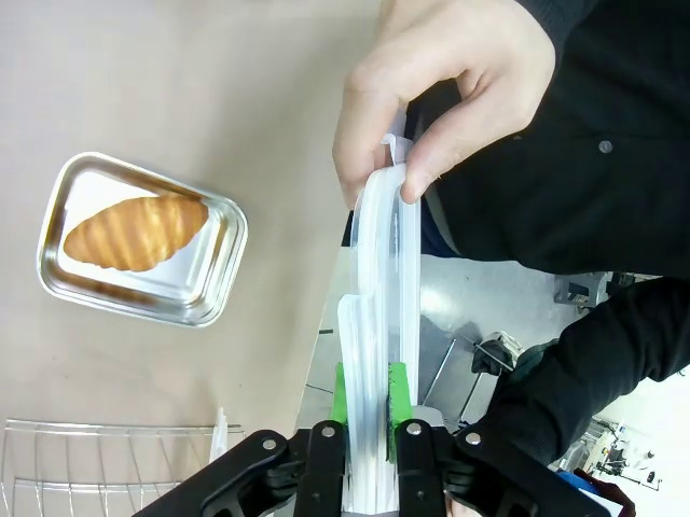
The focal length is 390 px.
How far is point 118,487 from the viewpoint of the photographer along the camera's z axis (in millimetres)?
366

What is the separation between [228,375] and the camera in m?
0.437

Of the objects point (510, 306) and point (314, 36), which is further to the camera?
point (510, 306)

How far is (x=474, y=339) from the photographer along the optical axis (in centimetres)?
226.8

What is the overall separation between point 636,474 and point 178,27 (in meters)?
4.733

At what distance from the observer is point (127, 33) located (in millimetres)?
296

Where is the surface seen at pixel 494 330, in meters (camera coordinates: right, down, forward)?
(0.957, 0.402, 2.382)

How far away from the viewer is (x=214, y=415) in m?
0.434

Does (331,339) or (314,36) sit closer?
(314,36)

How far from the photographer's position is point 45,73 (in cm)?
25.8

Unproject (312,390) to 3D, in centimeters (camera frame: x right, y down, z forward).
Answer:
(-14.2, 52.3, 161.4)

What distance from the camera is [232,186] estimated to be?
40.1 centimetres

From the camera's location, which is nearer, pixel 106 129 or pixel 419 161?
pixel 419 161

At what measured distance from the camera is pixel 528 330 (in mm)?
2689

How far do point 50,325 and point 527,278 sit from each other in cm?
271.1

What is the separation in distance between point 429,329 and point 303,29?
176.0cm

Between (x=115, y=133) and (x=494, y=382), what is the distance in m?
2.552

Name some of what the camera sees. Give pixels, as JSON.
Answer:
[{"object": "clear plastic lid", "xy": [383, 290]}]
